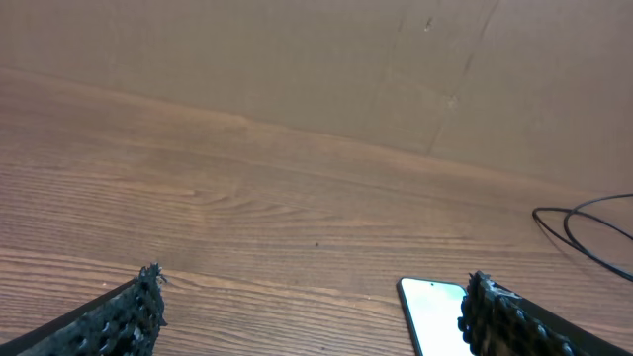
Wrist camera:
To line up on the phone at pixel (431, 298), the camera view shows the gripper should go down.
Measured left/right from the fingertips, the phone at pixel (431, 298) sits 0.115 metres right.
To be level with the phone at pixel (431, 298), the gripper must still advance 0.164 metres.
